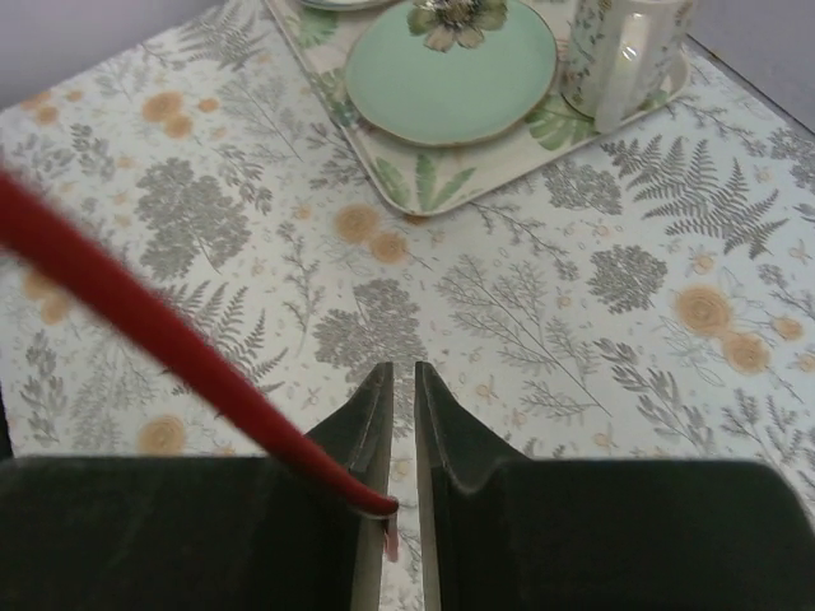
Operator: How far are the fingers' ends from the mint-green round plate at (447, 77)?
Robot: 41.2 cm
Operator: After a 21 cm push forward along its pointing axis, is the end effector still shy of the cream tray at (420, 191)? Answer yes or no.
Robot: yes
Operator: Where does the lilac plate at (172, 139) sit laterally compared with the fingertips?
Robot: I can't find the lilac plate in this picture.
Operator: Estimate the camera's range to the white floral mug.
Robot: 35.1 cm
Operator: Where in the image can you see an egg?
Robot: I don't see any egg in this image.
